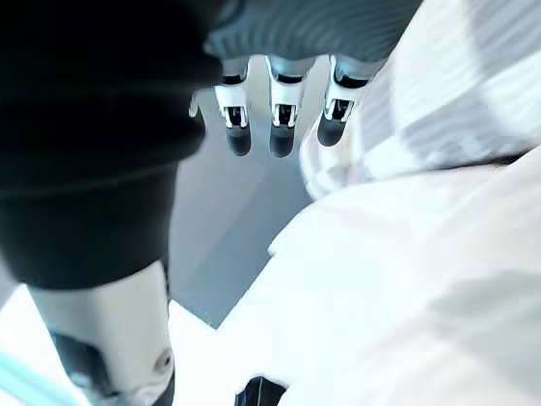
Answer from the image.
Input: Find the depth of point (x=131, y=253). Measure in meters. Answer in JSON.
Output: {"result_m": 0.063}
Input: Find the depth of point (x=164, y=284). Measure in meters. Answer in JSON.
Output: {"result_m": 0.075}
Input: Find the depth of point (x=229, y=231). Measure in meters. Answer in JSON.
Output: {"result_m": 1.108}
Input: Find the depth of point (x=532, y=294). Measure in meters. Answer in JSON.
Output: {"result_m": 0.146}
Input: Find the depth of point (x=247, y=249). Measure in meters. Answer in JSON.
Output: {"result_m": 1.103}
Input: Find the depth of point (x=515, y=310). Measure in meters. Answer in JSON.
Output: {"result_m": 0.147}
